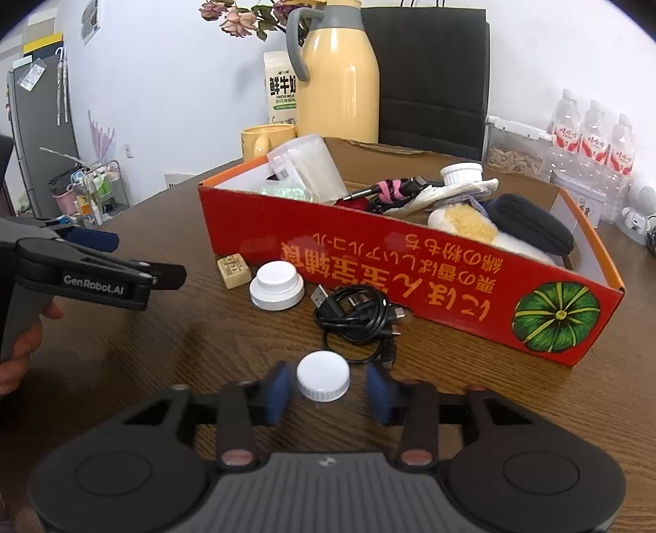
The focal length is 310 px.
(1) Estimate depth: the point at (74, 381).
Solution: The point at (74, 381) has a depth from the camera of 16.2 centimeters.
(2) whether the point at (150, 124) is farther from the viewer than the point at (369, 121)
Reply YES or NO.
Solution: YES
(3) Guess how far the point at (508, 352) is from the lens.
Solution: Along the camera's viewing axis, the point at (508, 352) is 18.0 centimeters out.
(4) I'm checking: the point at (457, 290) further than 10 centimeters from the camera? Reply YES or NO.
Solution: YES
